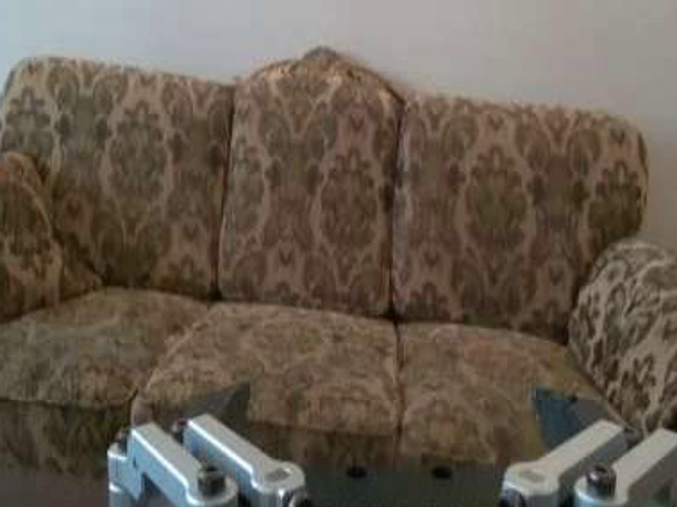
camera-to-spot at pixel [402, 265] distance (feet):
5.9
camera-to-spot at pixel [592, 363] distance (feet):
5.1
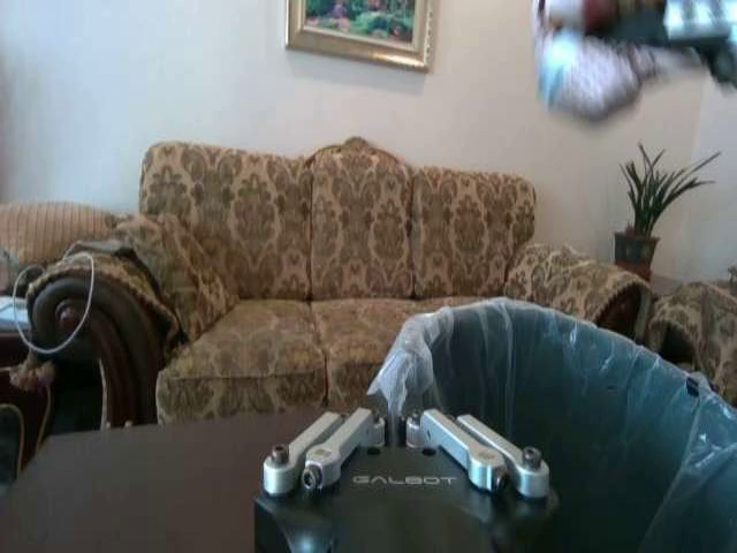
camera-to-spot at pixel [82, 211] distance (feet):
5.3
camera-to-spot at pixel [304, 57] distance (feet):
6.7
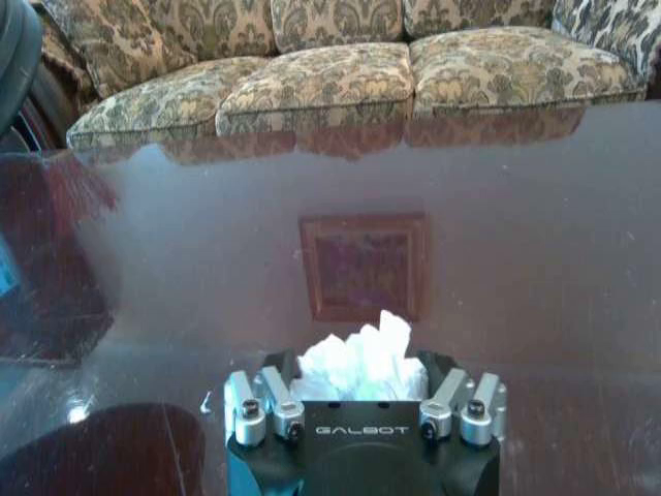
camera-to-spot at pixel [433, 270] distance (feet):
1.0
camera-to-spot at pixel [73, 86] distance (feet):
3.7
